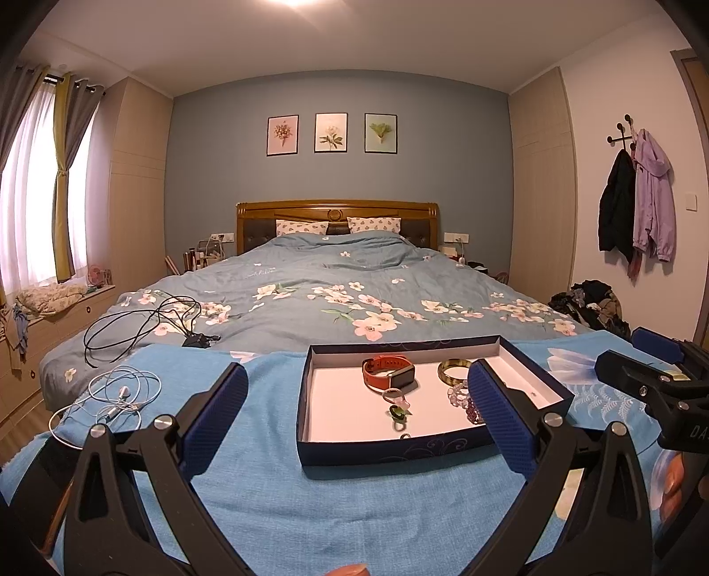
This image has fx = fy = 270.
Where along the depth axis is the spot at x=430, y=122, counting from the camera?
2.17 metres
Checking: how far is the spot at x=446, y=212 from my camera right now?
2.39 metres
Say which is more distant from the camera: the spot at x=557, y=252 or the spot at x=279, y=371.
The spot at x=557, y=252
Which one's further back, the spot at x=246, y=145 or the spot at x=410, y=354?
The spot at x=246, y=145
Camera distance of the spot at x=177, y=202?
2.27 metres
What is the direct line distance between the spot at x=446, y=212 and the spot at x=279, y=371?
2.38 metres
